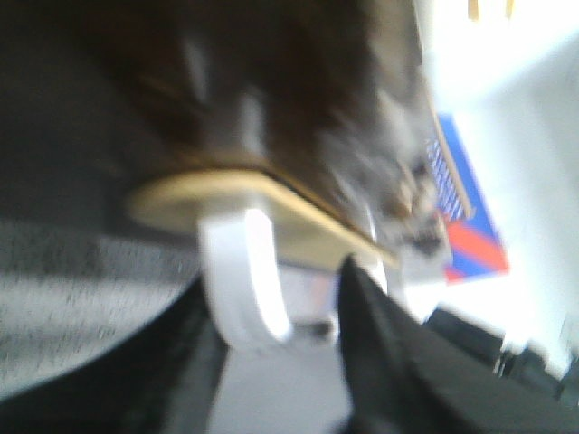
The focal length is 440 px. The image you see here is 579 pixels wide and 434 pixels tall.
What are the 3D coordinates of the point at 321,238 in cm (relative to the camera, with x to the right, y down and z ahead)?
(0.9, 1.2, 13.0)

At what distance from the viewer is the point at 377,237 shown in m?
0.173

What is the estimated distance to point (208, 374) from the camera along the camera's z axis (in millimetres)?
94

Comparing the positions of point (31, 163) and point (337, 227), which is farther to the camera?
point (337, 227)

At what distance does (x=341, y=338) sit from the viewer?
0.122m

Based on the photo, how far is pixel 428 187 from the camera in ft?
0.395

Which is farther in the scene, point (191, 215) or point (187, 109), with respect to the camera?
point (191, 215)

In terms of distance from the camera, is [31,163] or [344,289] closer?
[31,163]

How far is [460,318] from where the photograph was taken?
0.459 m

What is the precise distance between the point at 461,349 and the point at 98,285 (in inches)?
12.88

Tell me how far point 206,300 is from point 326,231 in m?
0.040

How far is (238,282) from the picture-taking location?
0.301 ft

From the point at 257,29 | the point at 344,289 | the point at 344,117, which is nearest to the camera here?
the point at 257,29

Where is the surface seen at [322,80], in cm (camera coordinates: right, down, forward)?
(0.5, -1.7, 6.3)

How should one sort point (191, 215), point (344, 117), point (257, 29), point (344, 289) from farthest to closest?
point (344, 289) → point (191, 215) → point (344, 117) → point (257, 29)

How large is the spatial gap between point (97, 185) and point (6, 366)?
157 millimetres

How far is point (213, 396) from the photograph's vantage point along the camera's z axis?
4.19 inches

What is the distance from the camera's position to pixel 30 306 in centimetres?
21.0

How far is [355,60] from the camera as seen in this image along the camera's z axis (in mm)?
60

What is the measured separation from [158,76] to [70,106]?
0.044 ft

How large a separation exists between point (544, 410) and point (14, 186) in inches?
3.71

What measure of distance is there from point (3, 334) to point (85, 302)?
4.9 centimetres

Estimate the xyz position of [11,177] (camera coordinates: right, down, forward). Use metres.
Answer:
(-0.048, -0.003, 0.077)
